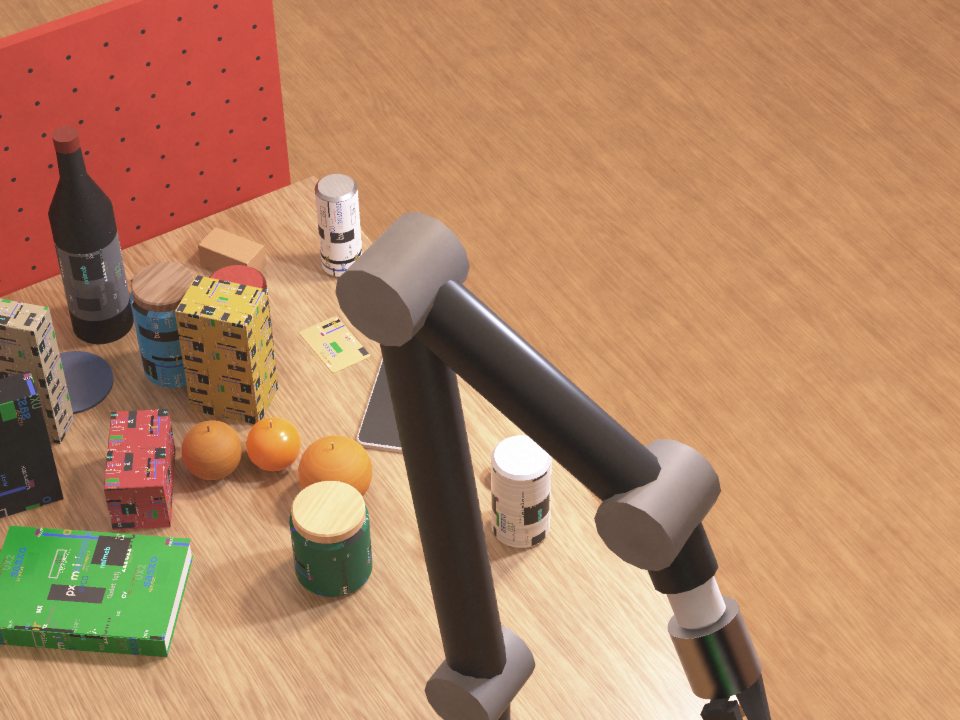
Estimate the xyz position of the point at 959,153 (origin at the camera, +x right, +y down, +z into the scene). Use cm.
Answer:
(100.0, -43.1, 414.5)

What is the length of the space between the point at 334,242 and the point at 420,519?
81.3 centimetres

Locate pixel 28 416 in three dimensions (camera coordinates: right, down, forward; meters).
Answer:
(-0.494, 0.062, 2.175)

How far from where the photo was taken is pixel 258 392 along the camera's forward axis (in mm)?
2334

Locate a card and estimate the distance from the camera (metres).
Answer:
(334, 344), 2.456 metres

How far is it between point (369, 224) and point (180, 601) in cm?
191.1

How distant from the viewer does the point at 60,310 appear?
2.505 metres

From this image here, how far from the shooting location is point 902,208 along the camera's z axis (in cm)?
402.4

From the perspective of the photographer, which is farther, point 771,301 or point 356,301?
point 771,301

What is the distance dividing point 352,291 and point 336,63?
9.477 feet

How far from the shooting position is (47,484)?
2256 millimetres

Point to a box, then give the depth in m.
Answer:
(230,251), 2.528 m

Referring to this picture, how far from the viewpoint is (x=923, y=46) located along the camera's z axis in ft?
14.466

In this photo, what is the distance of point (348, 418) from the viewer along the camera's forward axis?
236.8cm

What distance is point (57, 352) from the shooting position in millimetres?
2286

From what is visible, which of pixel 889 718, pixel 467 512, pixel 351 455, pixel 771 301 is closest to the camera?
pixel 467 512

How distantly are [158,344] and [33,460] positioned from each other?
0.712 feet

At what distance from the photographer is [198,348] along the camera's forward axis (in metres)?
2.296

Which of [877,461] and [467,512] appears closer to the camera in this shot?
[467,512]
